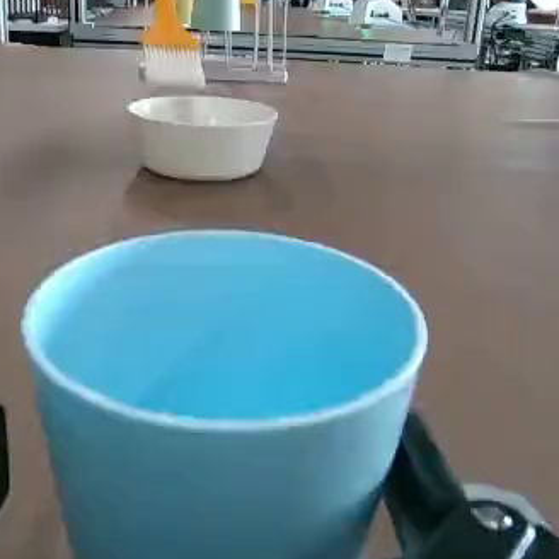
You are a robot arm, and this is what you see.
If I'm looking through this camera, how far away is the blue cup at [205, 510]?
Maybe 10.3cm.
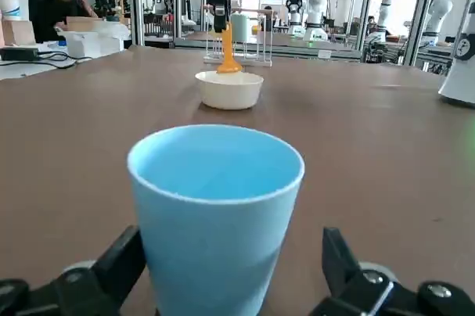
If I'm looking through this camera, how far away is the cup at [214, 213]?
Maybe 10.4cm.
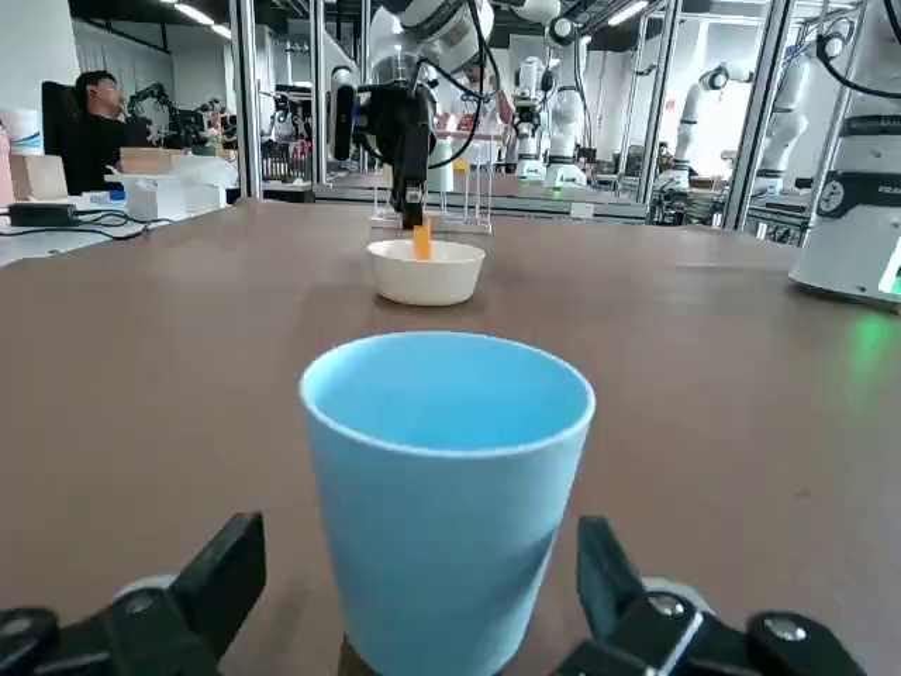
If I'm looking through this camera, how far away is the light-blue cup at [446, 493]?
Maybe 11.7cm.
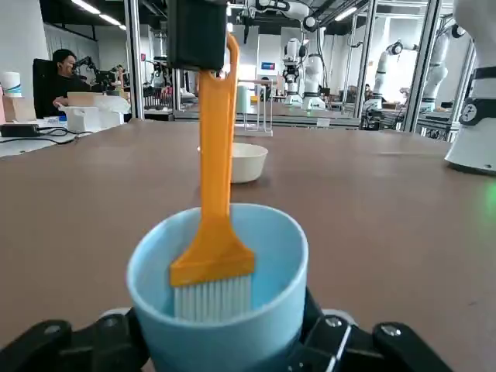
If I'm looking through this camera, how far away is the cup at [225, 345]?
Maybe 8.8cm.
